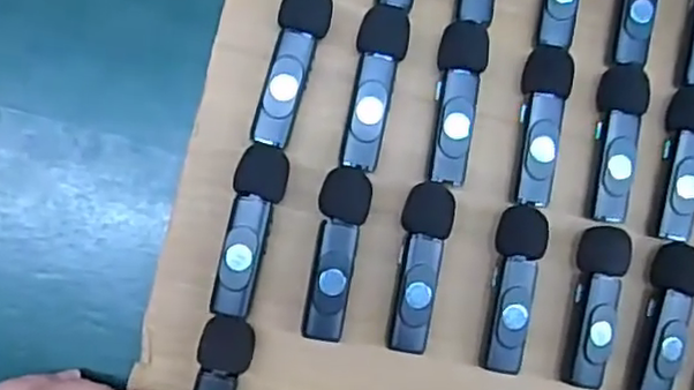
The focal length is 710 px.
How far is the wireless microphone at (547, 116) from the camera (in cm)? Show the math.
Opposite edges: (553, 46), (522, 203)
True size across the line of sight: about 6.5 cm
Size in pixels = sqrt((553 - 522)^2 + (203 - 46)^2) = 160 px
Depth = focal length * true size / size in pixels = 710 * 6.5 / 160 = 28.8 cm
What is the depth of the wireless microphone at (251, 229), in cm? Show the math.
Opposite edges: (269, 146), (226, 316)
True size across the line of sight: about 6.7 cm
Size in pixels = sqrt((269 - 226)^2 + (316 - 146)^2) = 175 px
Depth = focal length * true size / size in pixels = 710 * 6.7 / 175 = 27.2 cm
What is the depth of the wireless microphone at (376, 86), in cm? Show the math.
Opposite edges: (392, 0), (350, 167)
True size across the line of sight: about 6.8 cm
Size in pixels = sqrt((392 - 350)^2 + (167 - 0)^2) = 172 px
Depth = focal length * true size / size in pixels = 710 * 6.8 / 172 = 28.1 cm
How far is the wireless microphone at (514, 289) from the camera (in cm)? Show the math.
Opposite edges: (528, 205), (493, 371)
True size across the line of sight: about 6.7 cm
Size in pixels = sqrt((528 - 493)^2 + (371 - 205)^2) = 170 px
Depth = focal length * true size / size in pixels = 710 * 6.7 / 170 = 28.0 cm
